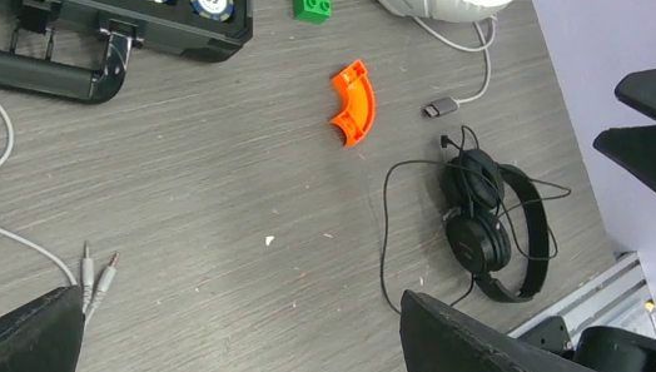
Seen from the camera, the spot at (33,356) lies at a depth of 10.4 centimeters.
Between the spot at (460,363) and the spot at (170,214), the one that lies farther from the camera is the spot at (170,214).
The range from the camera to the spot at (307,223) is 51.3 centimeters.
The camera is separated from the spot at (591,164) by 82.8 centimeters.
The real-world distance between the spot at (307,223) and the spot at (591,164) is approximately 50.4 centimeters.
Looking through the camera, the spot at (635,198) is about 80.6 centimeters away.
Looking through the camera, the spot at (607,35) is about 77.3 centimeters away.
